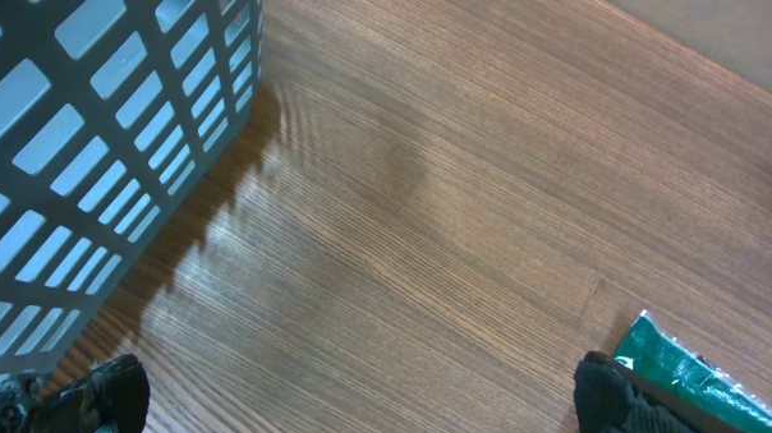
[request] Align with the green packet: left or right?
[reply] right
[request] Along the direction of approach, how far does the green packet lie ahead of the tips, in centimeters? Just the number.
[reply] 17.2
